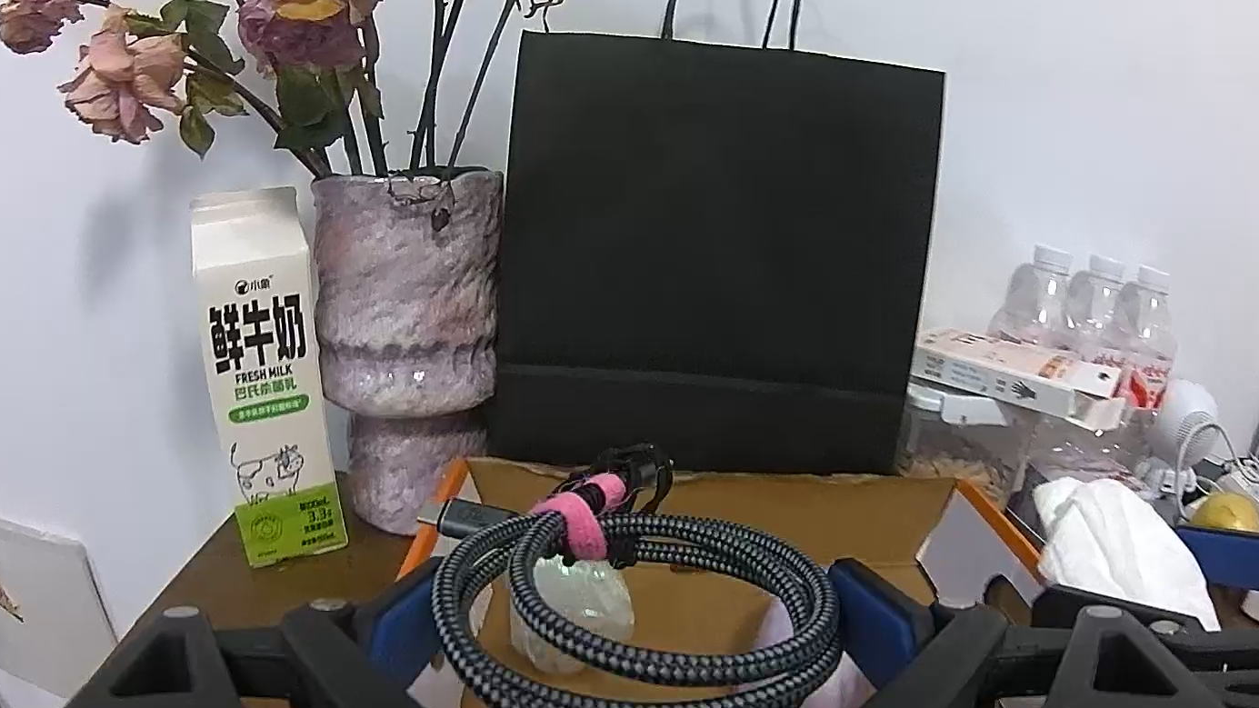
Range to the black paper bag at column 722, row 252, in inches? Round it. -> 15 in
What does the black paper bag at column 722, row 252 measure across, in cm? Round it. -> 25 cm
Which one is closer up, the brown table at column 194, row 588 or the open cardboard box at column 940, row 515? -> The brown table
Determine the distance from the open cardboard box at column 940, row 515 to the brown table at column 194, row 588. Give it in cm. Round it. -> 50 cm
